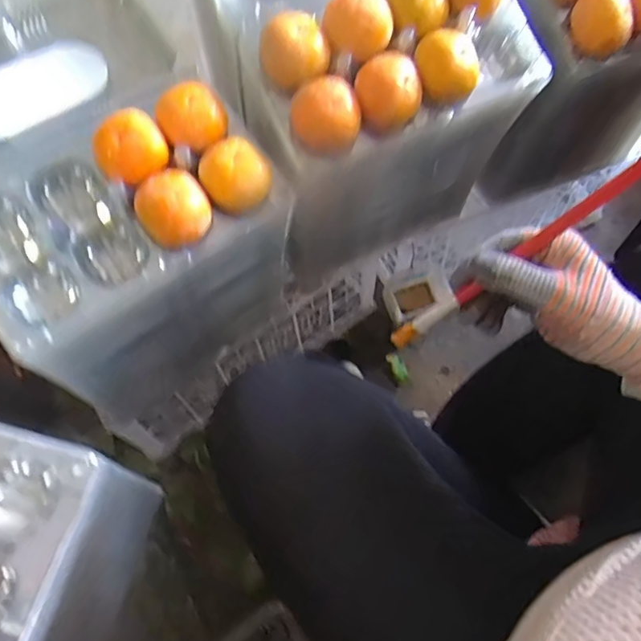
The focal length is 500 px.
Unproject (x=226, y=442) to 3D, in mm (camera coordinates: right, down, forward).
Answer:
(-82, 108, 446)

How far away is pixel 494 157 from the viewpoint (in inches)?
27.27

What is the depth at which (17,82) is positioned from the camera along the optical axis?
1.503 feet

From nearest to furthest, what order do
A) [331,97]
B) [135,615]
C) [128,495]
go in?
[331,97] → [128,495] → [135,615]

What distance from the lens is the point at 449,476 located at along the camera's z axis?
475 mm

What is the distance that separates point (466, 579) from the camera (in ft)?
1.408

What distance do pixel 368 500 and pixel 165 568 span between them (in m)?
0.413

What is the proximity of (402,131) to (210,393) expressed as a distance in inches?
18.27

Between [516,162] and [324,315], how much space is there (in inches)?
14.09

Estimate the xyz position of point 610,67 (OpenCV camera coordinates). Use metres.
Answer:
(0.304, -0.265, 0.521)

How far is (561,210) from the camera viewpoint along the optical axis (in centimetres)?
88.4

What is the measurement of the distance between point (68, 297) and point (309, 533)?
287 millimetres

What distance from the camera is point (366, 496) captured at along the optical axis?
1.479 feet

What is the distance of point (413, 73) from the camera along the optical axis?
43.0 cm

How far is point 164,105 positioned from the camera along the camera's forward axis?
1.387ft

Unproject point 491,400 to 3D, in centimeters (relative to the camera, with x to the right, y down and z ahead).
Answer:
(21.9, 10.2, 64.0)

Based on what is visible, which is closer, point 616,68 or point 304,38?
point 304,38

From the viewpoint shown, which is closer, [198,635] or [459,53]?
[459,53]

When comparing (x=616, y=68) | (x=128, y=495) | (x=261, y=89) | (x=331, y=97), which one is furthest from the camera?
(x=128, y=495)

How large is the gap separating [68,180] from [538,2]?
0.529 m

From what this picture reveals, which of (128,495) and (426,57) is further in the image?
(128,495)

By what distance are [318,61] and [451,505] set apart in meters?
0.404

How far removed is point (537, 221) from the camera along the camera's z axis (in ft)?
2.890
